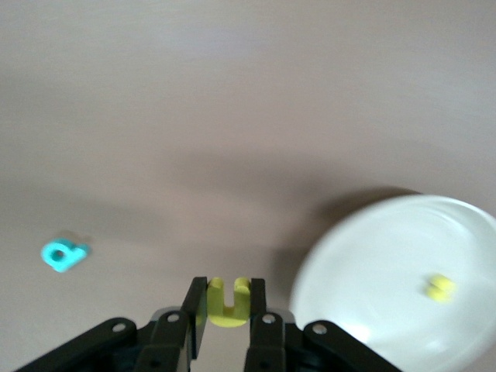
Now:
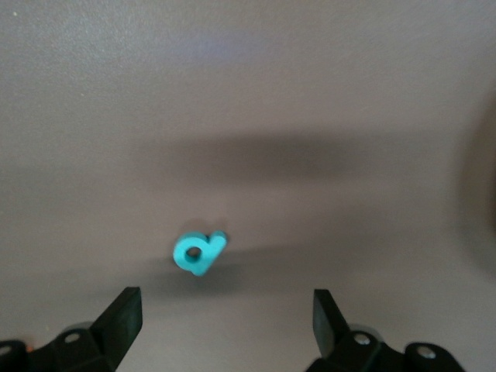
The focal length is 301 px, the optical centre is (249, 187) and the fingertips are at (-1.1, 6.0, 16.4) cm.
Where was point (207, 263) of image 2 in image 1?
[66, 265]
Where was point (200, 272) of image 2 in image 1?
[59, 269]
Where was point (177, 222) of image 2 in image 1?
[55, 228]
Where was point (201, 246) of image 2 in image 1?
[66, 251]
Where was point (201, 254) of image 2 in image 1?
[64, 257]
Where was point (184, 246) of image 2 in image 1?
[52, 247]
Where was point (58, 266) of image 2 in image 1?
out of view
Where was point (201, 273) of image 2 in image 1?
[60, 270]
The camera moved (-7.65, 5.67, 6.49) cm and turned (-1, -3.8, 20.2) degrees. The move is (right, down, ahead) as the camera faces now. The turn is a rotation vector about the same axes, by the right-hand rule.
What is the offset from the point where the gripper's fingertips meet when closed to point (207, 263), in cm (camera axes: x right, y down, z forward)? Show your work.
Same point in image 1: (66, 265)
Lens distortion: small
Corrected for the turn = (66, 265) rotated by (1, 3.8, -20.2) degrees = (128, 310)
Parallax in x = 128 − 207 = -79 px
Pixels from centre = 128 − 249 = -121 px
Depth = (focal length × move right − pixels from centre × move ahead) ÷ parallax = (301 × (-7.65) − (-121) × 6.49) ÷ (-79) = (-2302.65 − (-785.29)) ÷ (-79) = -1517.36 ÷ (-79) = 19.2 cm
Right of the camera = (x − centre x) × depth ÷ focal length = (207 − 249) × 19.2 ÷ 301 = -2.7 cm
Down from the camera = (y − centre y) × depth ÷ focal length = (263 − 187) × 19.2 ÷ 301 = 4.8 cm
Offset = (right, down, depth) − fingertips = (-2.7, 4.8, 19.2) − (-1.1, 6.0, 16.4) = (-1.6, -1.2, 2.8) cm
Between the fingers? no
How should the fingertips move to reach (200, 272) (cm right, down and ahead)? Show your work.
Same point in image 1: (59, 269)
Lens distortion: small
Corrected for the turn = (59, 269) rotated by (1, 3.8, -20.2) degrees = (123, 315)
Parallax in x = 123 − 200 = -77 px
Pixels from centre = 123 − 249 = -126 px
Depth = (focal length × move right − pixels from centre × move ahead) ÷ parallax = (301 × (-7.65) − (-126) × 6.49) ÷ (-77) = (-2302.65 − (-817.74)) ÷ (-77) = -1484.91 ÷ (-77) = 19.3 cm
Right of the camera = (x − centre x) × depth ÷ focal length = (200 − 249) × 19.3 ÷ 301 = -3.1 cm
Down from the camera = (y − centre y) × depth ÷ focal length = (272 − 187) × 19.3 ÷ 301 = 5.5 cm
Offset = (right, down, depth) − fingertips = (-3.1, 5.5, 19.3) − (-1.1, 6.0, 16.4) = (-2.0, -0.5, 2.9) cm
Between the fingers? no
